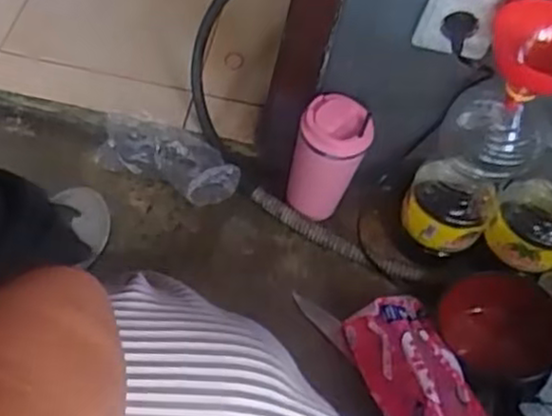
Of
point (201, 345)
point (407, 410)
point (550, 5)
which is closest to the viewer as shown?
point (201, 345)

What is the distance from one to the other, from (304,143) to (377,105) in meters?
0.103

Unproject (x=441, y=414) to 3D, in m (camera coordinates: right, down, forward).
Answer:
(0.168, 0.212, 0.772)

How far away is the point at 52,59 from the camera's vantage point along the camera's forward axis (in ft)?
3.333

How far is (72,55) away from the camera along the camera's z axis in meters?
1.030

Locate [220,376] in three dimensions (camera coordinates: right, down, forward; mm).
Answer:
(-29, 89, 385)

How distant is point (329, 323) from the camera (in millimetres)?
912

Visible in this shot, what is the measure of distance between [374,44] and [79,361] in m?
0.665

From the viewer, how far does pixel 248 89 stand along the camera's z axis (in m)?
1.029

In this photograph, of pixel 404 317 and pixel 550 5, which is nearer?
pixel 550 5

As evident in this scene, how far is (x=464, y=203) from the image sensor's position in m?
0.884

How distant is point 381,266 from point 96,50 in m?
0.509

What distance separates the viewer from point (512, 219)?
98.2 cm

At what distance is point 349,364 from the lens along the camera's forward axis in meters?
0.892

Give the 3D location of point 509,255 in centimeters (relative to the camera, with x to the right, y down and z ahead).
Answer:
(28.7, 5.8, 93.4)

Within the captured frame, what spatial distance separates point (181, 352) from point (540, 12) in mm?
528

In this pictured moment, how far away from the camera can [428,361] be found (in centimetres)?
80.2

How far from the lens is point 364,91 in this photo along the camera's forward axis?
873 mm

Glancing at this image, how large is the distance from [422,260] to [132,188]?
402 millimetres

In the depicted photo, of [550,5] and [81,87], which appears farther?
[81,87]

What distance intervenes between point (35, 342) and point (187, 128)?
2.666 ft

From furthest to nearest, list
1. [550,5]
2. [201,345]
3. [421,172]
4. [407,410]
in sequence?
[421,172], [407,410], [550,5], [201,345]

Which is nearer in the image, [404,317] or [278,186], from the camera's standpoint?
[404,317]
